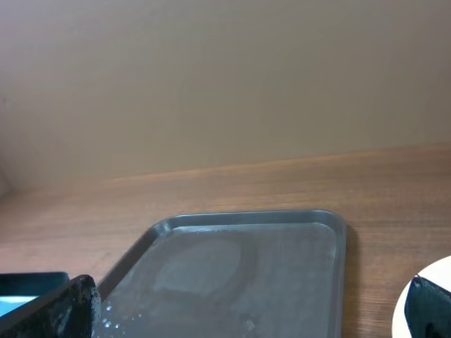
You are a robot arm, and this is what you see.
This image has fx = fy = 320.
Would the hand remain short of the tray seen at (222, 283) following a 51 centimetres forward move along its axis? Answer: No.
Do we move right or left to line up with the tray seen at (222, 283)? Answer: Left.
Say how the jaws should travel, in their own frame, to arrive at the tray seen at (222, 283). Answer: 3.5 centimetres to the left / 19.8 centimetres down / 21.1 centimetres forward.
